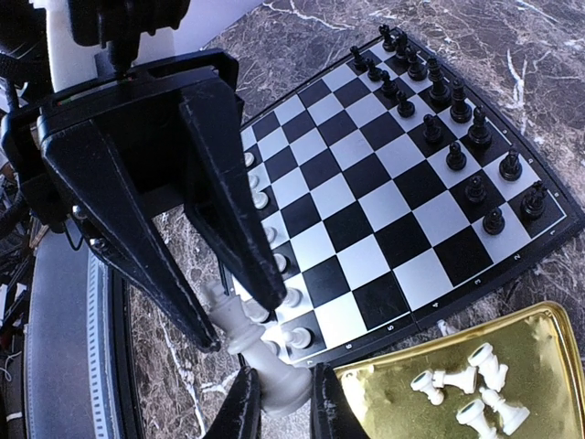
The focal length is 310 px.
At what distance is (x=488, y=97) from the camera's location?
22.5cm

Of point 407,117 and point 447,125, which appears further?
point 407,117

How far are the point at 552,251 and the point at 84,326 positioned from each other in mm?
579

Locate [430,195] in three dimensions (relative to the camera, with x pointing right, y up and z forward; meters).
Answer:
(0.106, 0.018, 0.210)

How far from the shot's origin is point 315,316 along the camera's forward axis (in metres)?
0.22

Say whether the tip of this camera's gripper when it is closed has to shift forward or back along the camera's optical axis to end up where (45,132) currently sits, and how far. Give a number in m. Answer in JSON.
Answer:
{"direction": "back", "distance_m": 0.019}

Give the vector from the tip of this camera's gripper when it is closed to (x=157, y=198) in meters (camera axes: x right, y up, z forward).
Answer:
(-0.056, 0.062, 0.038)

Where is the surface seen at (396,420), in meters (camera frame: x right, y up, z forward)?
(0.076, -0.136, 0.175)

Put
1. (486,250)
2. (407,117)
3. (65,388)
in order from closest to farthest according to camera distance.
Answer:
(486,250) → (407,117) → (65,388)

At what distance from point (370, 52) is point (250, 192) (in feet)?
0.93

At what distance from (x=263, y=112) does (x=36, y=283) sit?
29.00 inches

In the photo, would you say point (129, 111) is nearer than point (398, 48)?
Yes

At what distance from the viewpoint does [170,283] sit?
8.0cm

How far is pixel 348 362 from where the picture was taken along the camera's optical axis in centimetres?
19.9

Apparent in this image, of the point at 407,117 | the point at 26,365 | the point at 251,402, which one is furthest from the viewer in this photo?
the point at 26,365

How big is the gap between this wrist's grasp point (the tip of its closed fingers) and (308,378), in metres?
0.01

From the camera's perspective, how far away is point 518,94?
0.686 feet

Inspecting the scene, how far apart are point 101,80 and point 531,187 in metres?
0.25

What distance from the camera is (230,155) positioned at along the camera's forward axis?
0.10 metres

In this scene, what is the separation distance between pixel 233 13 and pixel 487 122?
57.3 cm

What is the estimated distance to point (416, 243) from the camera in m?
0.20

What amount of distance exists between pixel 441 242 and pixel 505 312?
0.07m

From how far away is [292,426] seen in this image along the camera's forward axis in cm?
21.0

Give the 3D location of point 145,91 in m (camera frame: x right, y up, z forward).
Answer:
(-0.047, 0.044, 0.094)

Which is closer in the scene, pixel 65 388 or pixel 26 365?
pixel 65 388

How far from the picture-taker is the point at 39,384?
0.45 meters

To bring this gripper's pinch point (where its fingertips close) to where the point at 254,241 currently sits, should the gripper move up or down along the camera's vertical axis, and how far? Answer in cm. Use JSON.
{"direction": "up", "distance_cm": 4.6}
